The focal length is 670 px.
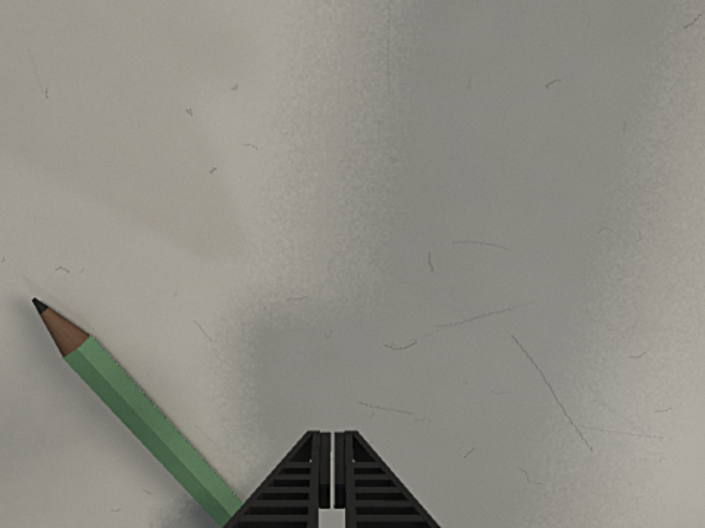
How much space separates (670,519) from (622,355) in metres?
0.061

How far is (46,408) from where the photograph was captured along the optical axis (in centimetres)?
18.9

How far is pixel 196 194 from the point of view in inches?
6.60

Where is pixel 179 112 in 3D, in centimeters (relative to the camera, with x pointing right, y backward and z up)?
(-4.1, -16.0, 3.6)

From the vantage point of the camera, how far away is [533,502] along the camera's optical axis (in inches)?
8.01

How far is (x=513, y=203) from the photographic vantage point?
0.170 meters

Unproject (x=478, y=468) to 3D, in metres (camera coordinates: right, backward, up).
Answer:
(0.037, -0.199, -0.060)

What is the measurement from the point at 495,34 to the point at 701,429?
0.127 metres

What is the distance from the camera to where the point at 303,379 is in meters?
0.187

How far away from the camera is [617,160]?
6.54 inches

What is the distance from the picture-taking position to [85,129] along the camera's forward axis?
0.530 feet

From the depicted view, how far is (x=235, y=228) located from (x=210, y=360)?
0.129 feet

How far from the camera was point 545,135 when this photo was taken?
16.4 centimetres
